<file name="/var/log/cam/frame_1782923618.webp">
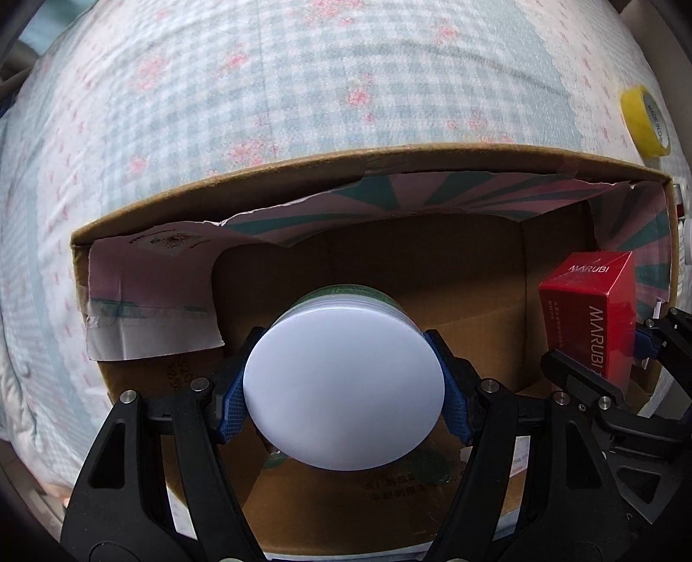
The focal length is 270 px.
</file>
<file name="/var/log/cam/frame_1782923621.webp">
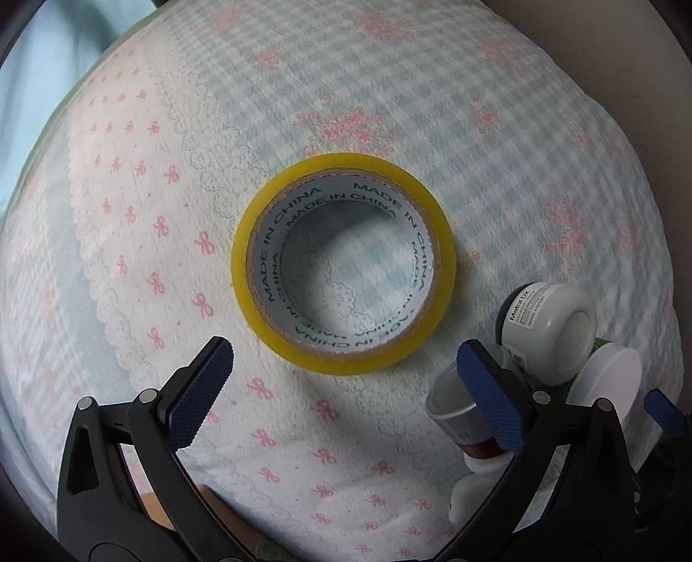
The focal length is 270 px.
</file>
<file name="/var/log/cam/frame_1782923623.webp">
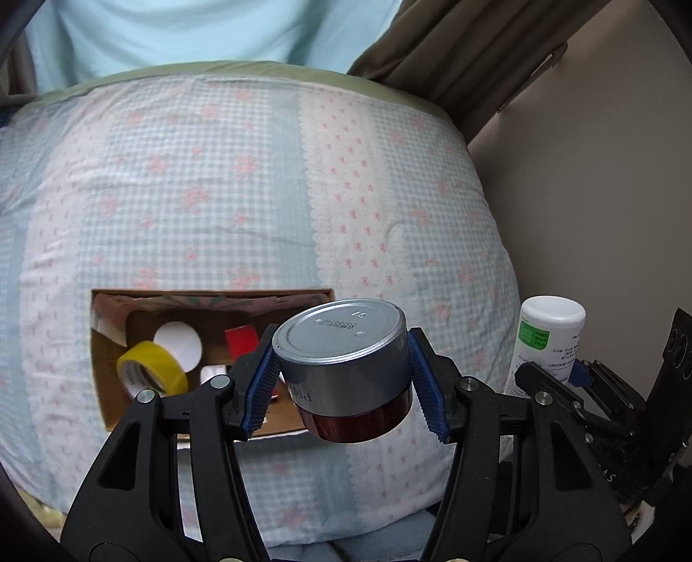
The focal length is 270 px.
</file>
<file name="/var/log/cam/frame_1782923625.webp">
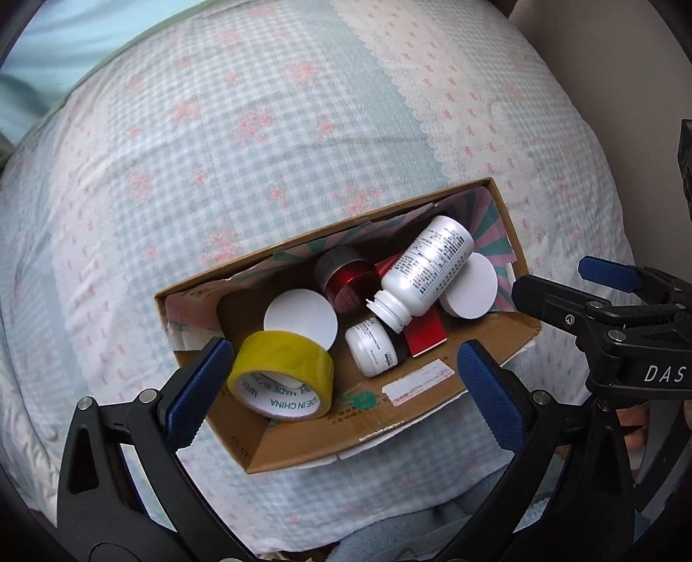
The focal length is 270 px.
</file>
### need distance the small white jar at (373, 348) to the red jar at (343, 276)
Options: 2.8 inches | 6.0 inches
2.8 inches

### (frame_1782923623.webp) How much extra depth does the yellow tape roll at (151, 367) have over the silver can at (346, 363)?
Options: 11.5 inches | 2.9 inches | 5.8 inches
5.8 inches

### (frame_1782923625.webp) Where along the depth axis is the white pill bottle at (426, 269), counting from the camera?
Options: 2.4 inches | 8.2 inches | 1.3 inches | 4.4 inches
8.2 inches

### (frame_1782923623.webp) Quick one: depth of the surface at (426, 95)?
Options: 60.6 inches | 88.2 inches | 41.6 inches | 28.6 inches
28.6 inches

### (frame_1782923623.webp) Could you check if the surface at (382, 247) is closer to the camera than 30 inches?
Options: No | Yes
Yes

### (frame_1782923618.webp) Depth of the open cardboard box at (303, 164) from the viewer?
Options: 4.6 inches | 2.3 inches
2.3 inches

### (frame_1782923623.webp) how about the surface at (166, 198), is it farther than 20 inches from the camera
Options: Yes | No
No

